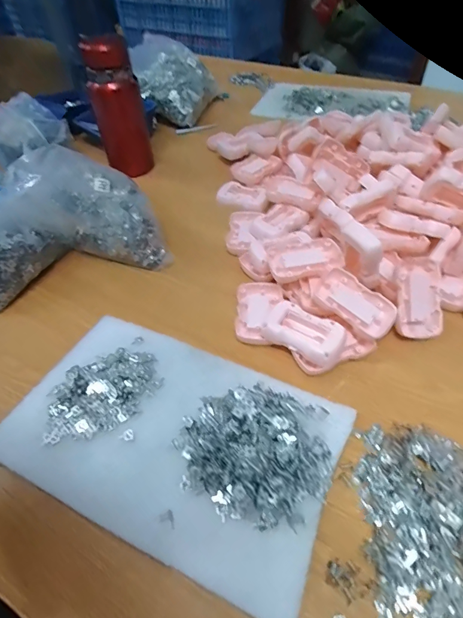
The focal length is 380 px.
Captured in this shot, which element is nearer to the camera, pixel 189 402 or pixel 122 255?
pixel 189 402

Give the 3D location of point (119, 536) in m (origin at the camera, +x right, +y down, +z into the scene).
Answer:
(-0.091, 0.183, 0.309)

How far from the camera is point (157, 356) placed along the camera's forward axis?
0.431 metres

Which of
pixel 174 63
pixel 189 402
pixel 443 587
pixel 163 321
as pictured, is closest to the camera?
pixel 443 587

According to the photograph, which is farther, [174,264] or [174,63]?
[174,63]

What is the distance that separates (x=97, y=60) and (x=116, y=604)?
724 mm

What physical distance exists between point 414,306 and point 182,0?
2648mm

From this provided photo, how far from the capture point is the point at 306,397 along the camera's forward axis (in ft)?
1.247

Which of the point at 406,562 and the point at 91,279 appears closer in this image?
the point at 406,562

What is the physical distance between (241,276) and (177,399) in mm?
213

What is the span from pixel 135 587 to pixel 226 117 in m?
0.996

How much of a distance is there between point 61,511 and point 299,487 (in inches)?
8.08

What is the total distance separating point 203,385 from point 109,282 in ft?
0.729

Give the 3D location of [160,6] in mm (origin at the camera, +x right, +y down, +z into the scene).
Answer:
(-431, -1818, 2307)

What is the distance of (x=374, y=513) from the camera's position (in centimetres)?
31.7

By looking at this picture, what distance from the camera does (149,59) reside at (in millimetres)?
1009

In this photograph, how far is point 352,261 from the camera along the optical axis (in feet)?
1.521

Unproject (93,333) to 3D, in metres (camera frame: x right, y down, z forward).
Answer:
(-0.164, 0.029, 0.455)

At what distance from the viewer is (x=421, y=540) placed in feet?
0.954

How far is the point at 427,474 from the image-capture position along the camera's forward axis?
0.322m

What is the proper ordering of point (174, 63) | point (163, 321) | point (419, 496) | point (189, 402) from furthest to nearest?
1. point (174, 63)
2. point (163, 321)
3. point (189, 402)
4. point (419, 496)

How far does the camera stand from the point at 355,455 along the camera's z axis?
0.352m

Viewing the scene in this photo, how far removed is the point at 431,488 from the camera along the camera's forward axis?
31.0 centimetres
